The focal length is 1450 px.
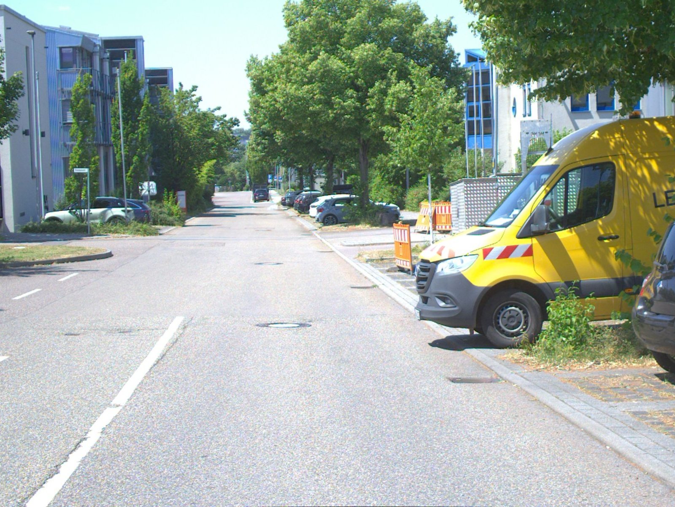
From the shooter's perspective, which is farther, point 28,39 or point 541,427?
point 28,39

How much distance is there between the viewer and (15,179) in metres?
62.9

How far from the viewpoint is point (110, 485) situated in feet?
29.0

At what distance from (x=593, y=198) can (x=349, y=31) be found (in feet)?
157

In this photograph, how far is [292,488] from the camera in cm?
862

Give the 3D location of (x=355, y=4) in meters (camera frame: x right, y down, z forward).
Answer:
(0.81, -10.94, 64.08)

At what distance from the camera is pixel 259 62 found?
66.0 m

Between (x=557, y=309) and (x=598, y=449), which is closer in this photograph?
(x=598, y=449)

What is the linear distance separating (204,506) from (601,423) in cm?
381

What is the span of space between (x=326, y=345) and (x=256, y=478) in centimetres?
910

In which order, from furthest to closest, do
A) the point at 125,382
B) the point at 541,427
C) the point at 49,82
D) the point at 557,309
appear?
the point at 49,82 → the point at 557,309 → the point at 125,382 → the point at 541,427

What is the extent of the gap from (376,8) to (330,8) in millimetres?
1999

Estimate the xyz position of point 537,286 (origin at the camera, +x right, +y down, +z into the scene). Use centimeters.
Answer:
(232, 38, 1675)

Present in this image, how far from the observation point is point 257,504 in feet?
26.8

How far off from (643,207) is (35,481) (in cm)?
941

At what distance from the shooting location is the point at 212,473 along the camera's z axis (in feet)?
30.1

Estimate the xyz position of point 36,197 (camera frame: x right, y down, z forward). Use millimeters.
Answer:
(-13498, -2476, 65142)

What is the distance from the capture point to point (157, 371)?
15215 millimetres

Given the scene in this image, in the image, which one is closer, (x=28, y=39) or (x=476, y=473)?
(x=476, y=473)

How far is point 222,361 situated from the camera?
16.2m

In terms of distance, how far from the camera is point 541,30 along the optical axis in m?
14.3

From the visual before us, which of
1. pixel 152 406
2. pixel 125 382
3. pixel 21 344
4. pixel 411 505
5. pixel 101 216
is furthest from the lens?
pixel 101 216

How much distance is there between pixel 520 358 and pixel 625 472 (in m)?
6.67
